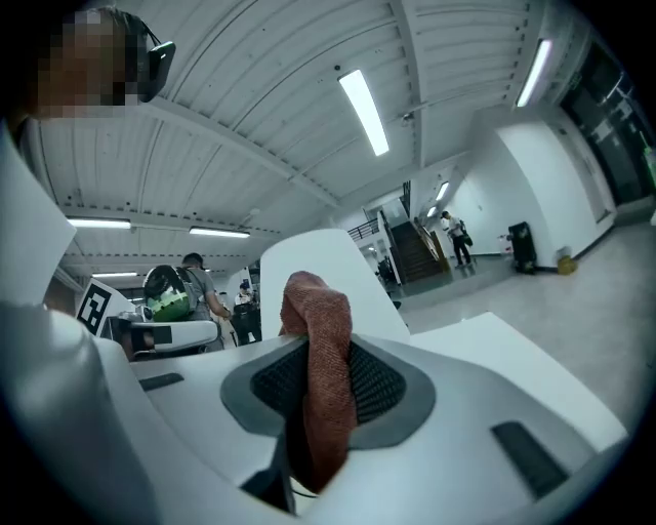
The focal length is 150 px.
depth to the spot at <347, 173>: 275.6 cm.
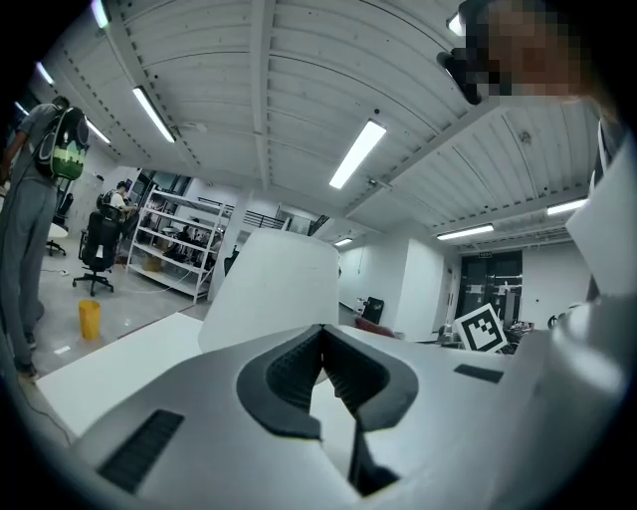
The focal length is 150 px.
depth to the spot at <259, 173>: 300.4 cm.
